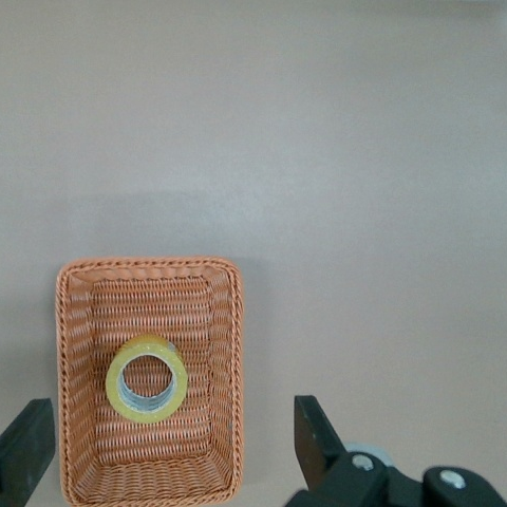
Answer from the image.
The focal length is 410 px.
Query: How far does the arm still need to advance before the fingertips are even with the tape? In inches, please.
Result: 14.9 in
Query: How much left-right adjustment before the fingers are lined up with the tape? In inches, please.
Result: 2.7 in left
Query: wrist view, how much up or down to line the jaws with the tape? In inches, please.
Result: 7.8 in down
